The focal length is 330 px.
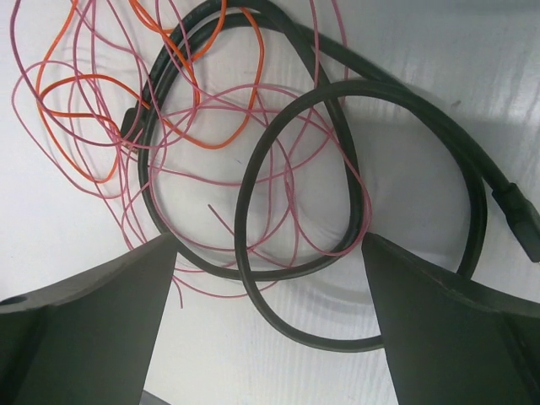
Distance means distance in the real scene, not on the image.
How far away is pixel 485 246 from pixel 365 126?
71 millimetres

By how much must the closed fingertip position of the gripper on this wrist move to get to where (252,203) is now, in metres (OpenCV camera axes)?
(-0.010, -0.016, 0.029)

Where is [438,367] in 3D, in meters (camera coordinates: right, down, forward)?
(0.043, 0.044, 0.085)

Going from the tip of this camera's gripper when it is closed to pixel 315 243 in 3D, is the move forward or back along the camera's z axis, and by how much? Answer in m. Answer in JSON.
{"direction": "forward", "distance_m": 0.019}

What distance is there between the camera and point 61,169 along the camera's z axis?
0.241m

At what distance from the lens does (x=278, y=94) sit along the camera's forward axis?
0.504 feet

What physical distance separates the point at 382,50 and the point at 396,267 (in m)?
0.084

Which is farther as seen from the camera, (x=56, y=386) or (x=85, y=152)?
(x=85, y=152)

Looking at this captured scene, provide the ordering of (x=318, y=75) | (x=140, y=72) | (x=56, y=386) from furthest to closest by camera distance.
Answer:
(x=140, y=72), (x=318, y=75), (x=56, y=386)

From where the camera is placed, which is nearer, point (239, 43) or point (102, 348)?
point (102, 348)

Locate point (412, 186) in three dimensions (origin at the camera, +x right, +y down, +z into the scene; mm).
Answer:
(59, -6, 141)

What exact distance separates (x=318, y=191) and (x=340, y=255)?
0.111 ft

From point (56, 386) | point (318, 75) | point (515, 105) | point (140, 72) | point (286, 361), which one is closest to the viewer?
point (56, 386)

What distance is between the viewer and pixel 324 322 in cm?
18.2

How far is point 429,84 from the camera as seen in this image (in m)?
0.127

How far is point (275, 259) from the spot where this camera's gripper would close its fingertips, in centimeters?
3.7

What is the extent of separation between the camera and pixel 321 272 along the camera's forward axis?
173 millimetres

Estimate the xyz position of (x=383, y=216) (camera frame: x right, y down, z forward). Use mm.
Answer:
(50, 7, 150)

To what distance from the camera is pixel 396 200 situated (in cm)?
14.6

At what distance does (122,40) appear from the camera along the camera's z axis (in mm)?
182

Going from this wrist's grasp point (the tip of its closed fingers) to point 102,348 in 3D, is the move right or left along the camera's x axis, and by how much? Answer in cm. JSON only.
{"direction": "left", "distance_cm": 4.4}

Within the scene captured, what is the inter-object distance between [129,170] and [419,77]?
0.567ft

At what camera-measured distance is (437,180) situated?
0.136 metres

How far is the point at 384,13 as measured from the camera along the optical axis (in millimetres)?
127

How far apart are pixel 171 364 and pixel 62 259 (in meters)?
0.129

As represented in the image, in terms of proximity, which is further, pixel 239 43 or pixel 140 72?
pixel 140 72
